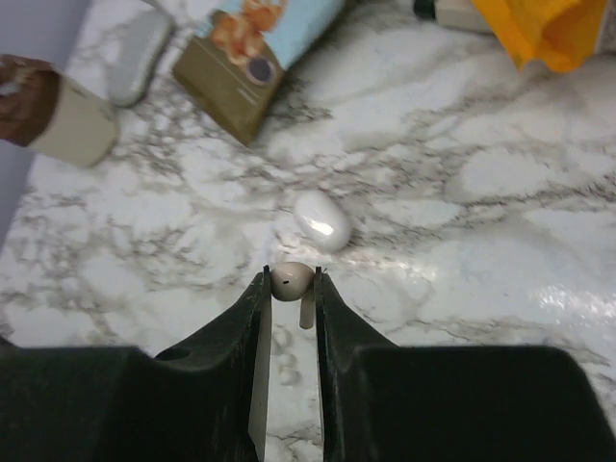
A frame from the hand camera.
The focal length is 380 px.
> Camera distance of the surface at column 340, row 159 in centimetres?
The surface at column 340, row 159 is at a depth of 37.8 centimetres.
> Estimate how far from the lens the surface at column 515, row 189 is. Use centimetres.
The surface at column 515, row 189 appears at a camera distance of 30.1 centimetres.
> please estimate depth for the surface at column 83, row 215
Use centimetres.
The surface at column 83, row 215 has a depth from the camera of 54.9 centimetres.
> Is the camera closer to the surface at column 219, row 348 than to the surface at column 505, row 208? Yes or no?
yes
> Taking the surface at column 380, row 303 as the reference, how far behind it is the surface at column 64, row 172 in depth in centimetres?
With the surface at column 380, row 303 set to zero depth, the surface at column 64, row 172 sits at 26.9 centimetres.
